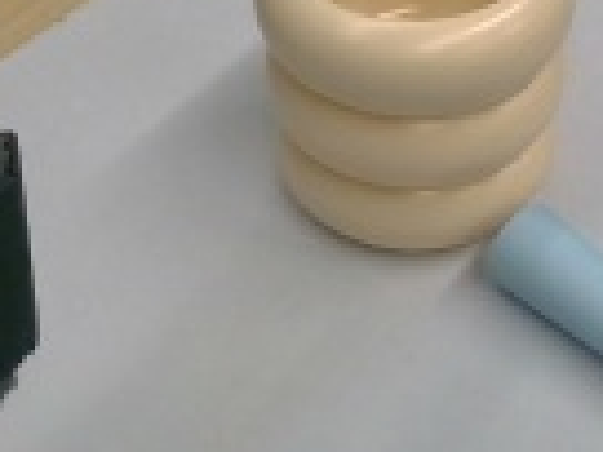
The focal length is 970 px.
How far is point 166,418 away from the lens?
31.3 centimetres

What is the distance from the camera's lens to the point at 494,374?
0.312 metres

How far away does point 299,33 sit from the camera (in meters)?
0.286

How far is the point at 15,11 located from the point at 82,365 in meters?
0.234

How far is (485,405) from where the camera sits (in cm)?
30.5

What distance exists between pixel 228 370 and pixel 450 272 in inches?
3.25

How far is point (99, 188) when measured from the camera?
14.83 inches

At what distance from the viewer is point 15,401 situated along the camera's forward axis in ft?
1.053

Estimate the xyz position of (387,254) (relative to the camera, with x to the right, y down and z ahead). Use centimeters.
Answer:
(3.1, 1.0, 34.5)

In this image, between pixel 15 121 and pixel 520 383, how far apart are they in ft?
0.750

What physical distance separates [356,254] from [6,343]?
0.859ft

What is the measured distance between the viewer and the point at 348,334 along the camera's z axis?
32.6 centimetres

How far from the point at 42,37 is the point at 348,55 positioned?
0.680 feet

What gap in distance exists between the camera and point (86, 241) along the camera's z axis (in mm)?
360

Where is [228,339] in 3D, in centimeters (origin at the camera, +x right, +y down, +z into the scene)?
(-2.3, 3.6, 32.9)

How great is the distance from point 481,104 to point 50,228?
169mm

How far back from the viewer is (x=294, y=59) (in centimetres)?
29.3

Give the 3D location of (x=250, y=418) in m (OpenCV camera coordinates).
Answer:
(-0.015, 0.059, 0.310)
